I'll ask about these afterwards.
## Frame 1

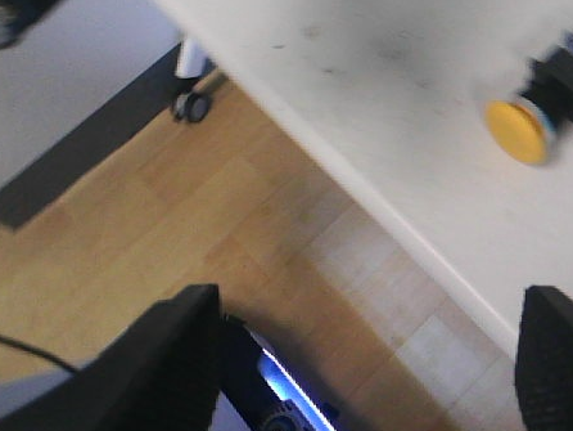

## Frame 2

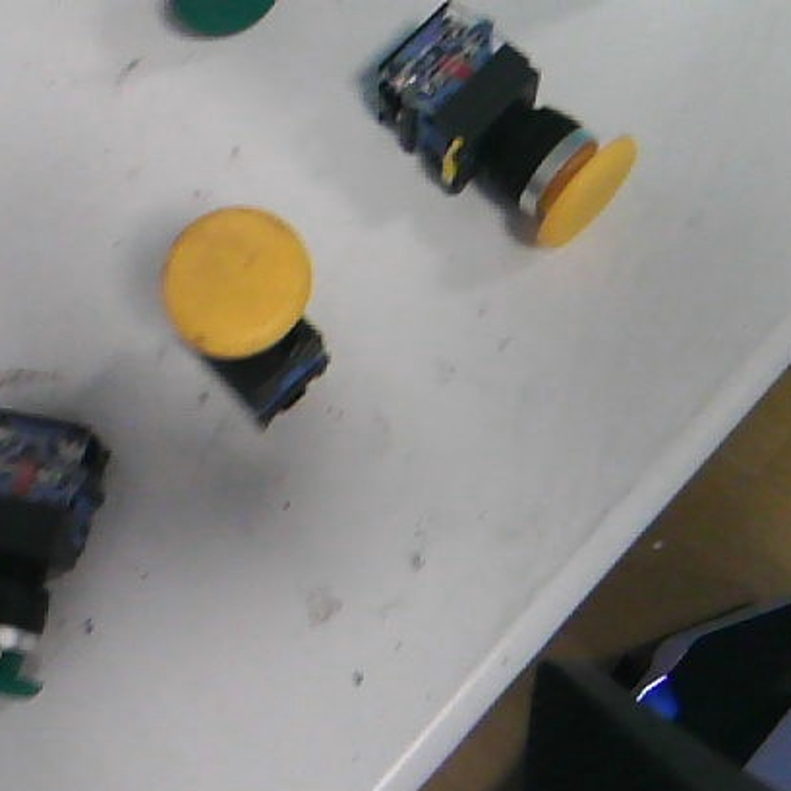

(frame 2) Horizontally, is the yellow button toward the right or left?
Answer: left
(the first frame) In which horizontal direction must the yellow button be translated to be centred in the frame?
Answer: left
